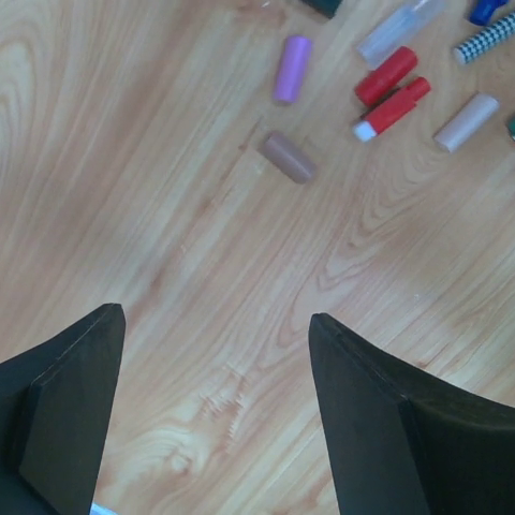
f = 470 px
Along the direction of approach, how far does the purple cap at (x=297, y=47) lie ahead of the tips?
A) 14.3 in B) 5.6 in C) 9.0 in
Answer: B
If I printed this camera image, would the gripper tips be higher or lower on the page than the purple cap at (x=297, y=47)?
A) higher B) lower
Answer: B
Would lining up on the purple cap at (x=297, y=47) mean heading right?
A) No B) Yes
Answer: B
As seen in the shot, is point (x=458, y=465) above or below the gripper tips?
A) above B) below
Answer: B
